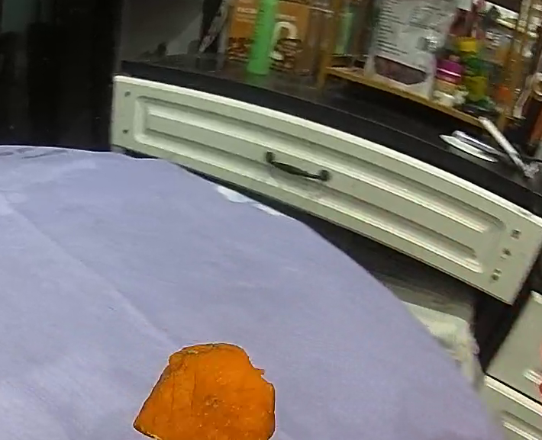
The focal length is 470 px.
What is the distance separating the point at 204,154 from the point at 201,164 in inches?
0.77

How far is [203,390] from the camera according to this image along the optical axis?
10.3 cm

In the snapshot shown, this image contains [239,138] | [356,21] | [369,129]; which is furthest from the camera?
[356,21]

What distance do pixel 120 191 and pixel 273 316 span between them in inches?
7.02

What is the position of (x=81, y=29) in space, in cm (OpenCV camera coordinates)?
(-51.9, -59.5, 123.1)

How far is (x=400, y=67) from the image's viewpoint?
0.833m

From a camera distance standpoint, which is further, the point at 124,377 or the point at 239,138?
the point at 239,138

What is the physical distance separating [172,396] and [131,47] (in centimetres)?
137.6

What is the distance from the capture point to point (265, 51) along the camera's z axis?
0.863 meters

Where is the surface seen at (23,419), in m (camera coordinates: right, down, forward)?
(-0.105, 0.081, 0.165)

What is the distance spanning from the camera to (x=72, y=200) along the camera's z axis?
34.5 centimetres

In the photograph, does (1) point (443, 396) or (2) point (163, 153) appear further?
(2) point (163, 153)

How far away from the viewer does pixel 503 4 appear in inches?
30.49

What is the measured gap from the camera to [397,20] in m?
0.816

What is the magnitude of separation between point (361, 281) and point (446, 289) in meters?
0.540

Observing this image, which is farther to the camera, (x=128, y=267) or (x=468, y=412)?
(x=128, y=267)

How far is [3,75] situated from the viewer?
1334 millimetres

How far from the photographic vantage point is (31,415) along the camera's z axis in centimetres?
16.8

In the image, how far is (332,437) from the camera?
0.196 meters

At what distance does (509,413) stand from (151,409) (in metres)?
0.800

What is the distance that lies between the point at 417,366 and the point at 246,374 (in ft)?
0.591

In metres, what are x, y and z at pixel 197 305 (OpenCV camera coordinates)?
(-0.042, 0.048, 0.260)

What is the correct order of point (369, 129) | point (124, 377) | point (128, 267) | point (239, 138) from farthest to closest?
point (239, 138) → point (369, 129) → point (128, 267) → point (124, 377)
